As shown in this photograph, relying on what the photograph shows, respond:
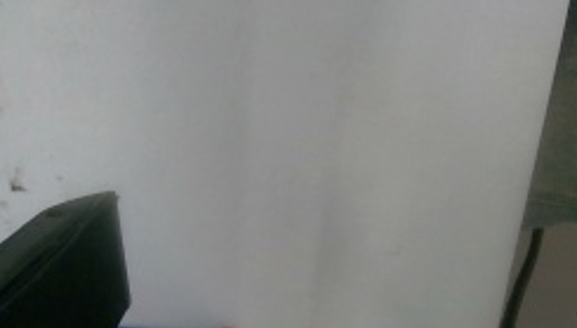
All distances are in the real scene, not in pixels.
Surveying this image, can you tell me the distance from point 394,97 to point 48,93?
16.4cm

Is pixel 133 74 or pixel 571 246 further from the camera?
pixel 571 246

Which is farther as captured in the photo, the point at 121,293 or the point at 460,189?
the point at 460,189

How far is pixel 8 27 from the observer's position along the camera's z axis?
24.3cm

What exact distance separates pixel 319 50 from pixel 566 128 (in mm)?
205

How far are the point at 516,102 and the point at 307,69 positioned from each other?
3.82 inches

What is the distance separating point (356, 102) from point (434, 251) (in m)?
0.09

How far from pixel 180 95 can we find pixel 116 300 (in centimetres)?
16.4

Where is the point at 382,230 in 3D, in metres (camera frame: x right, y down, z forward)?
(0.048, 0.033, 0.256)

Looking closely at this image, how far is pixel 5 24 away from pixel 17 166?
2.70 inches

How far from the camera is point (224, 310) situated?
0.908 feet

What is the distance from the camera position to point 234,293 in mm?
273

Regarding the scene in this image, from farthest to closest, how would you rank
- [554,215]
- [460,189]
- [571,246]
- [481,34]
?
[571,246]
[554,215]
[460,189]
[481,34]

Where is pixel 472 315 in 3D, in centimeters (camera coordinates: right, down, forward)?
(9.8, 8.0, 26.5)

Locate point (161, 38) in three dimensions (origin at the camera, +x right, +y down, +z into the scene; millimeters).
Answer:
(-58, -56, 239)

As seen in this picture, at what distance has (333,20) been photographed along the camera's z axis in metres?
0.23

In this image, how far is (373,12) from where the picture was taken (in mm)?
228

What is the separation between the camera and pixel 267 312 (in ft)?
0.90

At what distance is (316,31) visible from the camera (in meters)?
0.23

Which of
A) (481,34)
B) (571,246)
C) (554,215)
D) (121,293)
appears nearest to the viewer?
(121,293)

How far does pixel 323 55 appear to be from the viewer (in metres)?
0.23

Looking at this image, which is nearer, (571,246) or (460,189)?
(460,189)

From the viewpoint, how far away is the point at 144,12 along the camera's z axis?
236 mm
